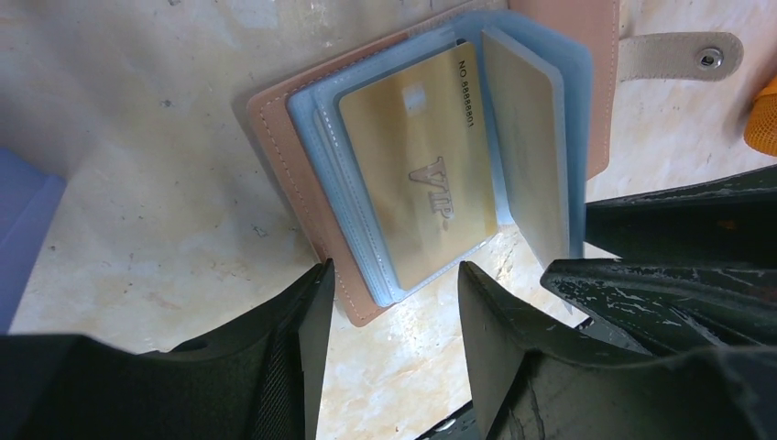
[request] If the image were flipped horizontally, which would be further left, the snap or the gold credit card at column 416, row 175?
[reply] the snap
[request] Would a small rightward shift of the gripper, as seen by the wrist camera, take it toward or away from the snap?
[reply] toward
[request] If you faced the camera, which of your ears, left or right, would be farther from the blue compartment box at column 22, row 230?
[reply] left
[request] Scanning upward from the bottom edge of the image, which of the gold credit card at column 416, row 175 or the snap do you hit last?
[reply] the snap
